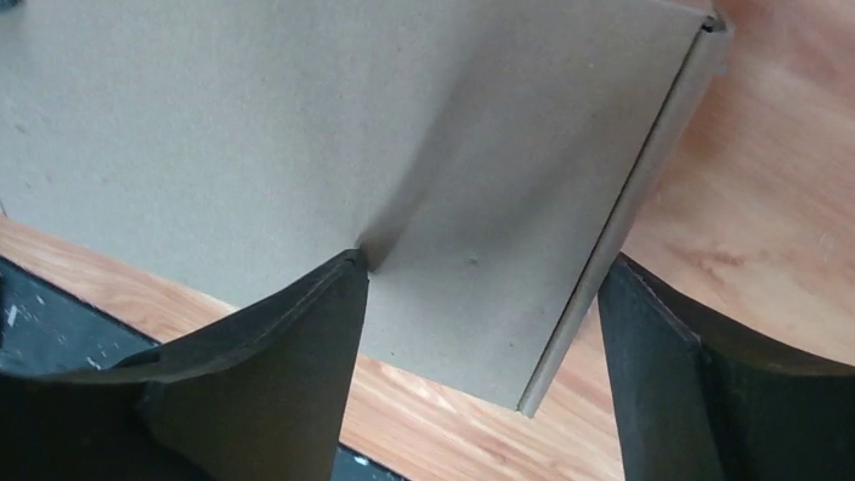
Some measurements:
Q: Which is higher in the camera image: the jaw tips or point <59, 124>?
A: point <59, 124>
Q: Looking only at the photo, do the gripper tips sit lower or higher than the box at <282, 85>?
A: lower
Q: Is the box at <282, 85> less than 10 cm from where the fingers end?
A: yep
